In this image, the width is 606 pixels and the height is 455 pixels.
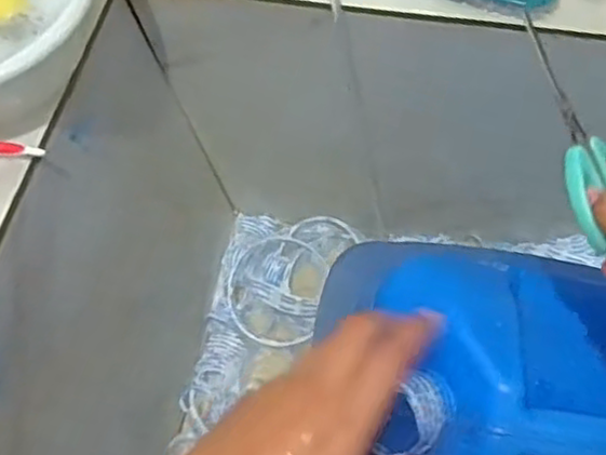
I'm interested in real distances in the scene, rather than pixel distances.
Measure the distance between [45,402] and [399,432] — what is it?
1.225 feet

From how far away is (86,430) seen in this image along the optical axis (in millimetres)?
749

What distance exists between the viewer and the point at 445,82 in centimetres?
77.4

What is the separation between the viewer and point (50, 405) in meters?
0.659

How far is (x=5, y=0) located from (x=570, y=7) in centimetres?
45.6

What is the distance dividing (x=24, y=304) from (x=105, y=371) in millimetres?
184

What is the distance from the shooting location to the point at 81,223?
2.158 feet

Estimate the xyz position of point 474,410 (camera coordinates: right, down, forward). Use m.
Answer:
(0.090, 0.093, 0.379)

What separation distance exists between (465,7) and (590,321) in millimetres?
318

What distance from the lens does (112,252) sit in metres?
0.716

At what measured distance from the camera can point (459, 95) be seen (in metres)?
0.780

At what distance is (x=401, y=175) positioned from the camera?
85.8 centimetres

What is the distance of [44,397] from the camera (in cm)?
64.9

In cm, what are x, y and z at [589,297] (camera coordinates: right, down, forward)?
(17.8, 4.4, 43.7)

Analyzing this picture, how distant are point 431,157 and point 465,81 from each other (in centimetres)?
10.5

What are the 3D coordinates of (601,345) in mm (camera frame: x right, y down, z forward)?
(184, 73, 437)

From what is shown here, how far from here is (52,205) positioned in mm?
616

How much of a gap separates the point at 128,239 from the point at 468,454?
0.453 m
